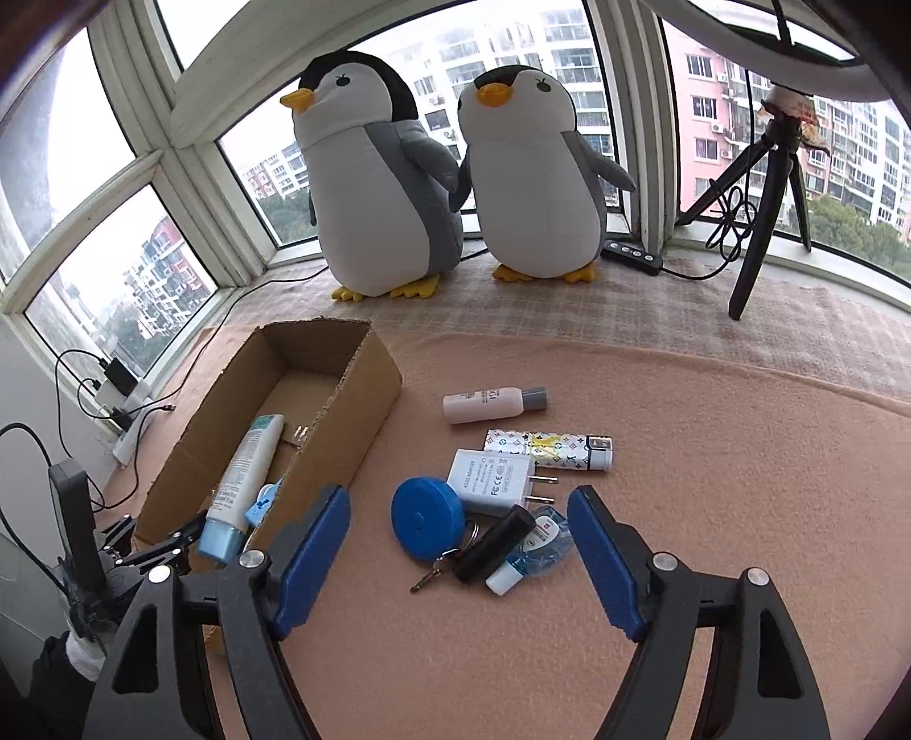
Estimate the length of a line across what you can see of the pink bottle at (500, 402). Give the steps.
True span ≈ 7.1 cm
Edges: (442, 410), (546, 397)
Span in the image = √((546 - 442)² + (410 - 397)²) = 105 px
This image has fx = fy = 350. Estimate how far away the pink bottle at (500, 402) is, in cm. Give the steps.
Depth = focal length × true span / span in the image = 350 × 7.1 / 105 = 23.7 cm
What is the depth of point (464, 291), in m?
0.36
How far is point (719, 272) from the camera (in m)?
0.24
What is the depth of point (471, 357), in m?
0.29
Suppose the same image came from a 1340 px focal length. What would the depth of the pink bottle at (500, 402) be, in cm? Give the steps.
Depth = focal length × true span / span in the image = 1340 × 7.1 / 105 = 90.6 cm
